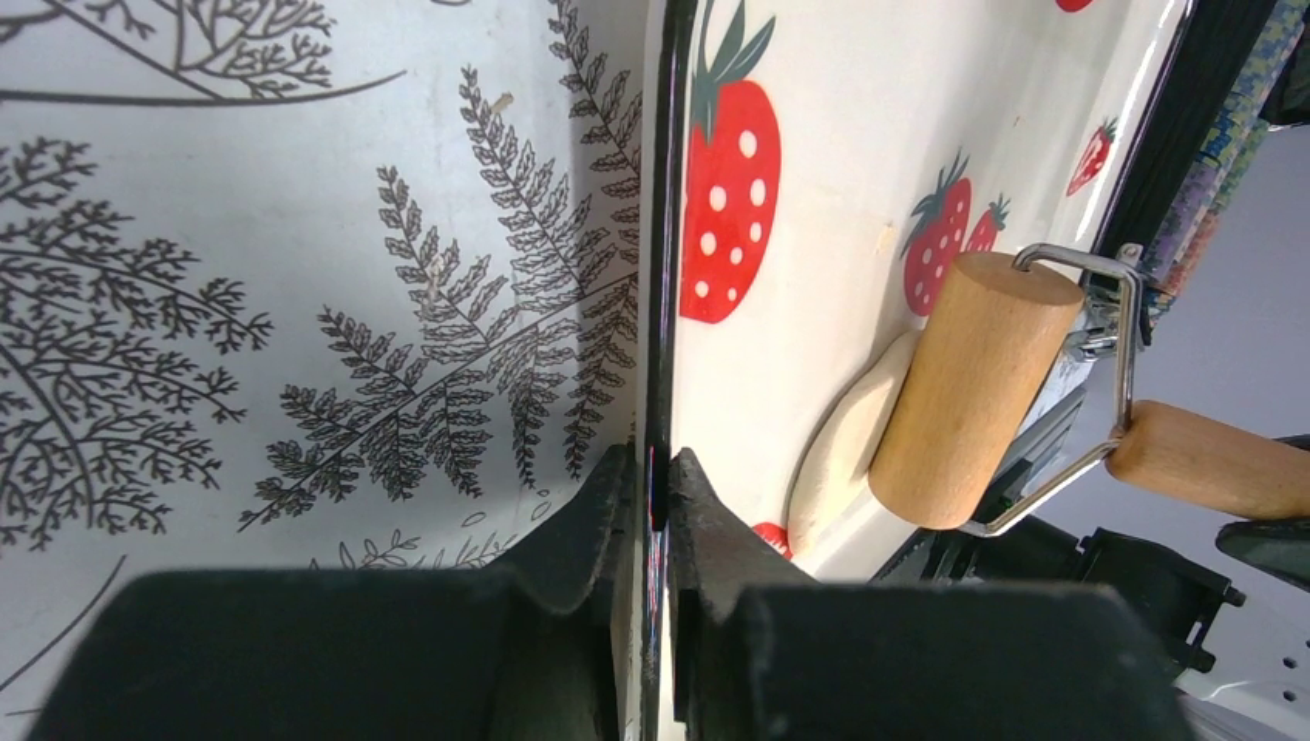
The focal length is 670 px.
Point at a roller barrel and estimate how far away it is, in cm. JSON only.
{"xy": [998, 328], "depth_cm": 20.3}
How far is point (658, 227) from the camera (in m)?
0.124
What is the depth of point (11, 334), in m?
0.068
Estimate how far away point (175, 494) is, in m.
0.086
